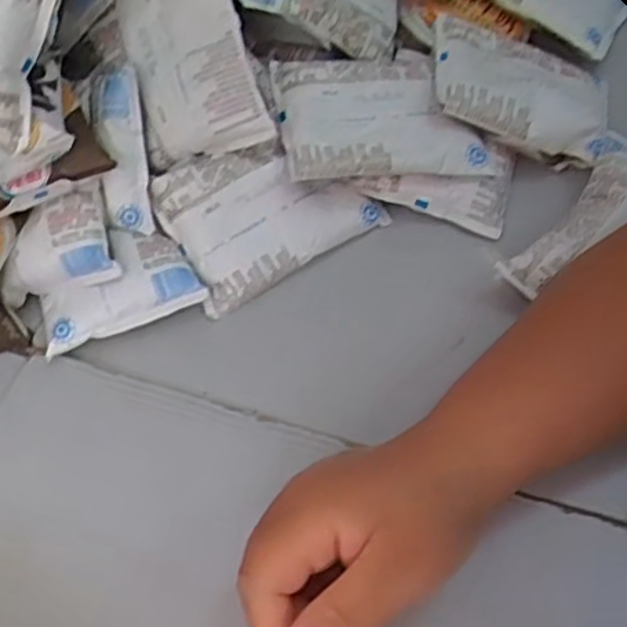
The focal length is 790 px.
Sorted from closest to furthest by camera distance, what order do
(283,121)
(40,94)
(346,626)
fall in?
(346,626) → (40,94) → (283,121)

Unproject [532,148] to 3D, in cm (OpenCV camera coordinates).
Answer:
(13.6, -10.3, 49.0)

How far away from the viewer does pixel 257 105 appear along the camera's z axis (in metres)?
0.46

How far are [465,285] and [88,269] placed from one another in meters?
0.22

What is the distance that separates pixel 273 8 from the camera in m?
0.48

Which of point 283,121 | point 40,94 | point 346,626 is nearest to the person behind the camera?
point 346,626

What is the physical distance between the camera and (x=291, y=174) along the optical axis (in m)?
0.46

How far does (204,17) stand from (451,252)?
201 millimetres

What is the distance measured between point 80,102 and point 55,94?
28mm

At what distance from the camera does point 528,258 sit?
1.446 ft

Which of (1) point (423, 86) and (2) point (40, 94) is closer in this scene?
(2) point (40, 94)

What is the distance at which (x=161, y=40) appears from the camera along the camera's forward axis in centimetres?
46.4

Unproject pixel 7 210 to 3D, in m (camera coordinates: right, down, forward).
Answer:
(-0.170, -0.058, 0.443)

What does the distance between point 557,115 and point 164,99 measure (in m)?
0.24

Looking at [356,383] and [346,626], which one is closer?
[346,626]

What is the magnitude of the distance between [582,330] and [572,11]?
28.9 centimetres

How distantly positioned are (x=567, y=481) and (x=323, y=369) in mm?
151

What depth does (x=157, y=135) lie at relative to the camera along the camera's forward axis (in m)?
0.47

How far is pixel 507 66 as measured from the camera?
49.8cm

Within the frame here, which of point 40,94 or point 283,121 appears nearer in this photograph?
point 40,94

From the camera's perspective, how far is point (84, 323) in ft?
1.50

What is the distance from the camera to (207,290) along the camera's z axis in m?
0.47

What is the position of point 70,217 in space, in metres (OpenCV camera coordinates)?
(-0.139, -0.055, 0.456)
